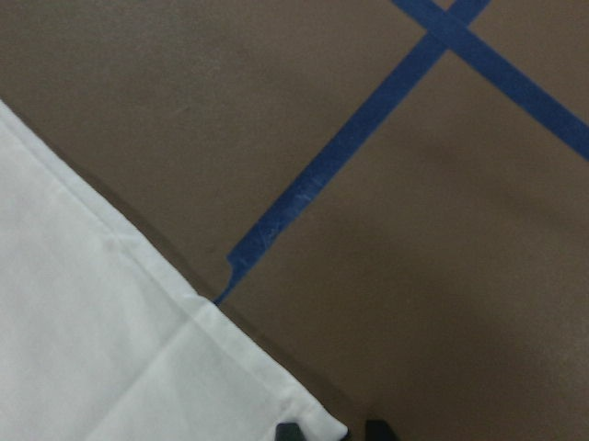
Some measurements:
<question>What's the depth to the spot at pixel (x=171, y=135)?
A: 16.6 cm
B: 7.8 cm</question>
<answer>A</answer>
<question>What's the depth to the spot at pixel (x=51, y=129)?
A: 29.6 cm
B: 9.9 cm
C: 17.1 cm</question>
<answer>C</answer>
<question>What's the depth to the spot at pixel (x=489, y=101)?
A: 15.7 cm
B: 23.9 cm</question>
<answer>A</answer>
<question>What's the depth to the spot at pixel (x=116, y=34)?
A: 17.2 cm
B: 8.3 cm</question>
<answer>A</answer>
